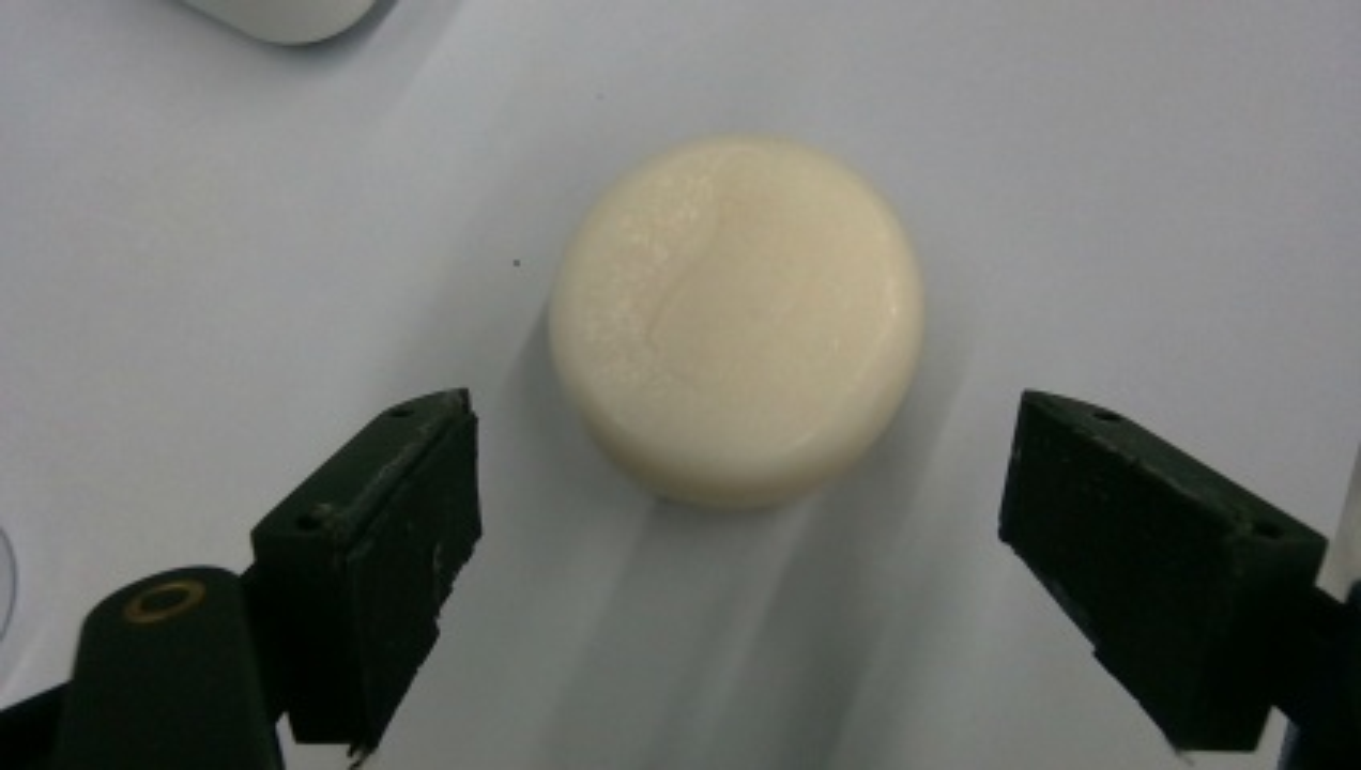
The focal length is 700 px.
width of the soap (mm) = 62
